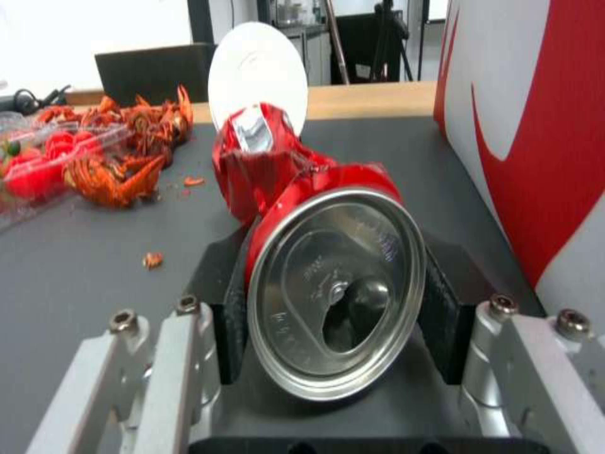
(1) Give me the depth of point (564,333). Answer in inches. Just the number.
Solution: 2.8
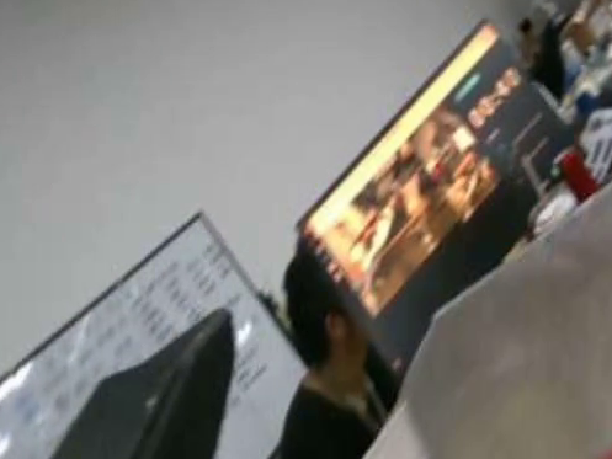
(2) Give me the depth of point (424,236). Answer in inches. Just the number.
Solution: 54.6
